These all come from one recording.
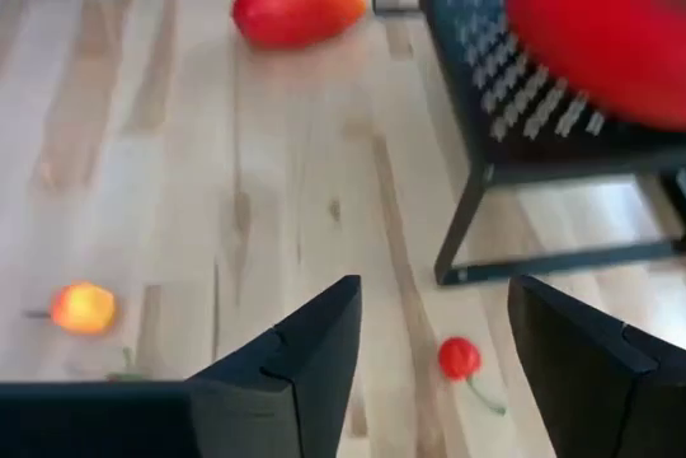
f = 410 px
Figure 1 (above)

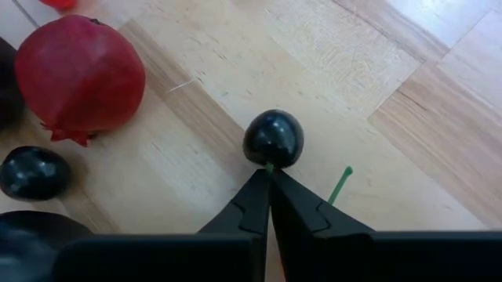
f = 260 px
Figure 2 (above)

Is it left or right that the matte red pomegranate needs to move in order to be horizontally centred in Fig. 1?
left
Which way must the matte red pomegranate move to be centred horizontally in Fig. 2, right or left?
right
